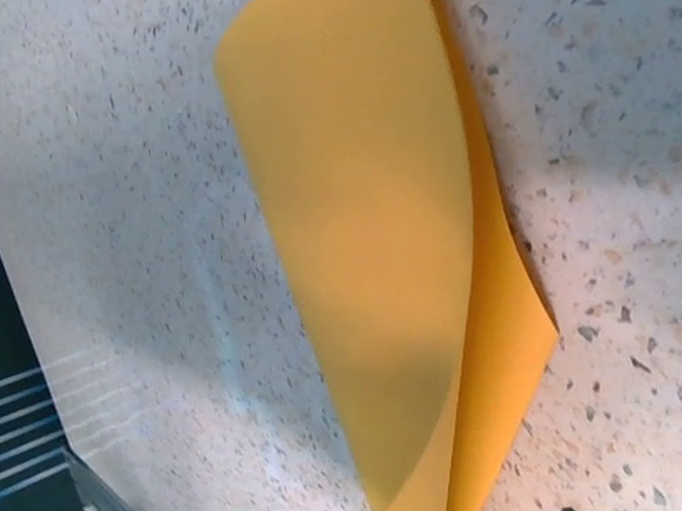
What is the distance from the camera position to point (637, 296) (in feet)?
0.375

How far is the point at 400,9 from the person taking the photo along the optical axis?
141 mm

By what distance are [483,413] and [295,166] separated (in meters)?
0.087

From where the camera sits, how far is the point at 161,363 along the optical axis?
0.350 metres

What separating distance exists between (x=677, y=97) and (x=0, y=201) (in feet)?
1.820

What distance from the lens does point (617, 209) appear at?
0.113 meters

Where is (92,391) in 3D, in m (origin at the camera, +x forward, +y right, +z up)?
(0.508, -0.186, -0.104)

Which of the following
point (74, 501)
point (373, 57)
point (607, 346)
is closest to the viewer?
point (607, 346)

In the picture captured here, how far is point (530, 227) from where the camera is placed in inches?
5.11

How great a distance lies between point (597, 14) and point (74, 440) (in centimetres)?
65.2

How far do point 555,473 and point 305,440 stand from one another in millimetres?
119

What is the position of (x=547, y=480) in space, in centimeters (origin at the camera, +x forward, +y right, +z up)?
(14.6, 4.8, -5.3)

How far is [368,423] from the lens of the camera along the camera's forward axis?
0.649 feet

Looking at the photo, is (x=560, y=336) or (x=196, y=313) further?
(x=196, y=313)

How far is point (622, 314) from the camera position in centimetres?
11.8

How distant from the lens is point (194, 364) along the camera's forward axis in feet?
1.022

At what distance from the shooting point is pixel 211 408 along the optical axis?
0.311 m

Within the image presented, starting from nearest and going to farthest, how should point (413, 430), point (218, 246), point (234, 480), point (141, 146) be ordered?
point (413, 430) → point (218, 246) → point (141, 146) → point (234, 480)

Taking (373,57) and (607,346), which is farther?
(373,57)

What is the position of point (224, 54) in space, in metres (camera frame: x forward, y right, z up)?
(0.205, -0.034, 0.060)

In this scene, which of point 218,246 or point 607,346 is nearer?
point 607,346

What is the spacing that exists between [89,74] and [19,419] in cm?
51.0

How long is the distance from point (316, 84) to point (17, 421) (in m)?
0.647
